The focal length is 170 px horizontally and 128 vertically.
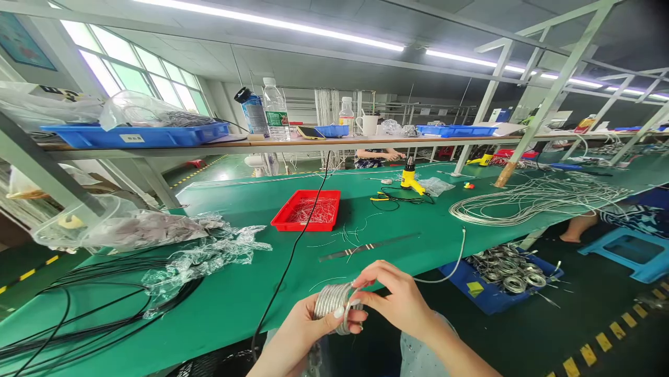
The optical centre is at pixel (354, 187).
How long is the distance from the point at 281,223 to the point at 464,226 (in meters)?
0.78

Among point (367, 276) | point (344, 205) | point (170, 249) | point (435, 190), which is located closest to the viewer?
point (367, 276)

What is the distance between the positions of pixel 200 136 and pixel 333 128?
41.0 cm

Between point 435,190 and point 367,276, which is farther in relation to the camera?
point 435,190

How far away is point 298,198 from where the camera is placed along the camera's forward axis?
0.90 meters

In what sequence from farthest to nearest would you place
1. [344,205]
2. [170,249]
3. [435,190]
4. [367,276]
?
1. [435,190]
2. [344,205]
3. [170,249]
4. [367,276]

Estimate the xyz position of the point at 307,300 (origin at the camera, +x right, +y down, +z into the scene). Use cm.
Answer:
(-6.7, 21.4, 23.9)

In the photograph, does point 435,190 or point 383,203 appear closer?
point 383,203

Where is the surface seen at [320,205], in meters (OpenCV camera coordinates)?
(-0.180, 0.126, 0.890)

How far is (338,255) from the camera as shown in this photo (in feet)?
1.84

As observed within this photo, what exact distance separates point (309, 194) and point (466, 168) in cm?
189.7

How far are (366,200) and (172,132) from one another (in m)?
0.80

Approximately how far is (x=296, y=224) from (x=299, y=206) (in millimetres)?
206

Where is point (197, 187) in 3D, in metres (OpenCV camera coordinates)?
(-1.051, 0.005, 1.125)

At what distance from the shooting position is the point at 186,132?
1.346 feet

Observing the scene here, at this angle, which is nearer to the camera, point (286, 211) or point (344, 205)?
point (286, 211)

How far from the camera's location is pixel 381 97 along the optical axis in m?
6.53

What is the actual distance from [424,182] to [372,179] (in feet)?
1.26

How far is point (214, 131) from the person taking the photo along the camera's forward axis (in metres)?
0.57

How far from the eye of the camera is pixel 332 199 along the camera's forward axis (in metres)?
0.92

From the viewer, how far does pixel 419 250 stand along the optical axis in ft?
1.93

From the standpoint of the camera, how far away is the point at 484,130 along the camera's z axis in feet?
2.96

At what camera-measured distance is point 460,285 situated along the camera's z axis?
43.26 inches
